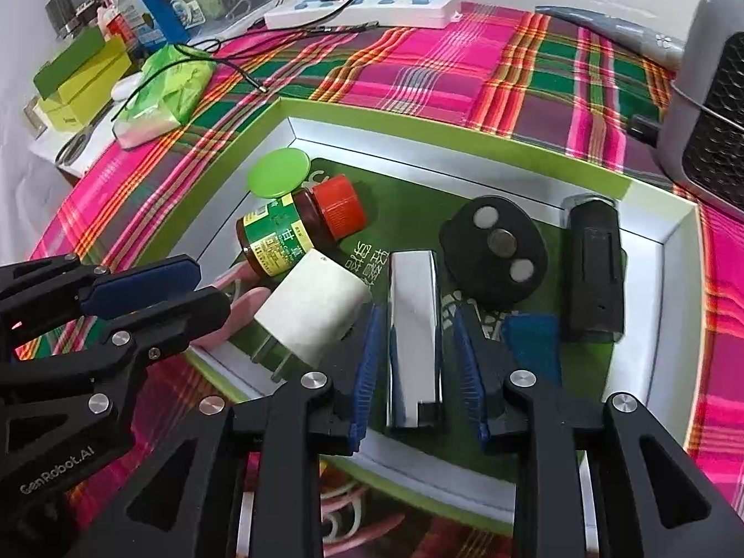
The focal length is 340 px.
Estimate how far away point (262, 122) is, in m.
0.18
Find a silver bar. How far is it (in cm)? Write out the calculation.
Location: (414, 301)
Edge pixels: (390, 340), (441, 340)
Size in pixels = 441 - 390 = 51 px
True size ≈ 1.9 cm
Distance from the camera = focal length * true size / size in pixels = 340 * 1.9 / 51 = 12.7 cm
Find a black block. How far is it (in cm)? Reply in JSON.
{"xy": [593, 268], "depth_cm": 12.1}
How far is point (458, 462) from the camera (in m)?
0.10
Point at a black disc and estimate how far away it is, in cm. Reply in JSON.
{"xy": [494, 251], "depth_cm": 13.0}
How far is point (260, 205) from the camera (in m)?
0.18
